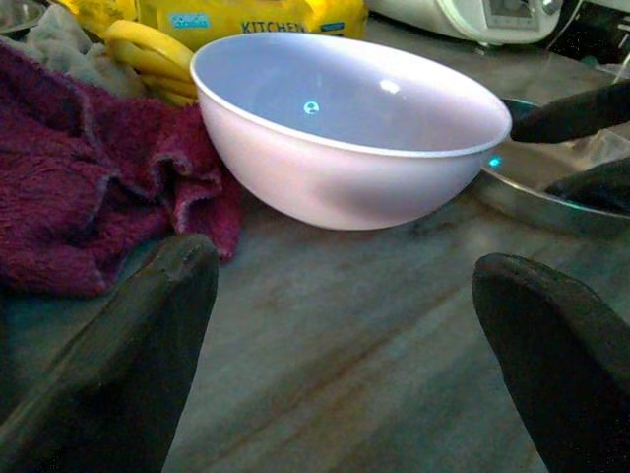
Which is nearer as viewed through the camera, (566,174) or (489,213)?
(489,213)

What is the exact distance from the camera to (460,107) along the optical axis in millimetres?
215

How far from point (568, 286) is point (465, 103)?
0.16 m

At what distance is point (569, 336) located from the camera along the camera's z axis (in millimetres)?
66

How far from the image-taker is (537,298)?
0.07 metres

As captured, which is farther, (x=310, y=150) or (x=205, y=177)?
(x=205, y=177)

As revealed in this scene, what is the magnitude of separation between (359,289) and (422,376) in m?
0.04

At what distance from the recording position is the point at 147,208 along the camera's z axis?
0.534 ft

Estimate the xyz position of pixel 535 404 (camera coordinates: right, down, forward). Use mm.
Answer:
(42, 33, 76)

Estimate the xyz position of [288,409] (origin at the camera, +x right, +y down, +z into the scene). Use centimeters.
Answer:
(-1.0, 5.4, 12.1)

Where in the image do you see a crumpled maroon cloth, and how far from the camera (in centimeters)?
(79, 187), 13.8 centimeters

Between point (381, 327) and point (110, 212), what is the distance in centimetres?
11.3

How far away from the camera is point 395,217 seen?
0.527ft

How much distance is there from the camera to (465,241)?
198 millimetres

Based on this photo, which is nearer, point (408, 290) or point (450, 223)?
point (408, 290)

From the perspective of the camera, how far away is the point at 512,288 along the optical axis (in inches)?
3.27

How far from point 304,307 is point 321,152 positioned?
0.06 metres

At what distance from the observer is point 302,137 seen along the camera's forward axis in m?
0.13
